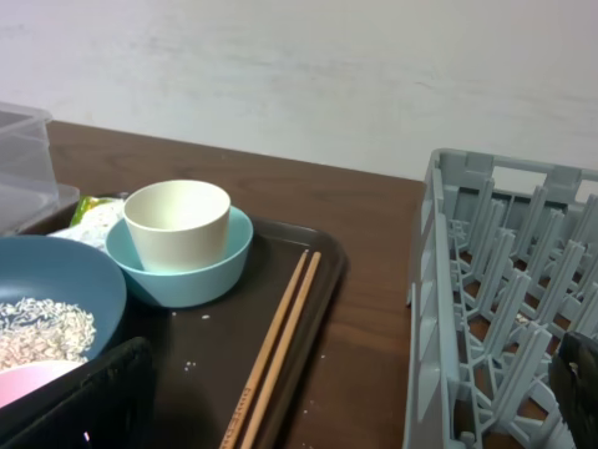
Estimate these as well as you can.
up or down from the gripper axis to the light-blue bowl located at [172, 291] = down
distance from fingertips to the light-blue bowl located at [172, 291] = 10 inches
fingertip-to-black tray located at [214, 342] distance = 9 inches
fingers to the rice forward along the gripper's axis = 6 inches
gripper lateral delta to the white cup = left: 6 inches
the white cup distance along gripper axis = 9 inches
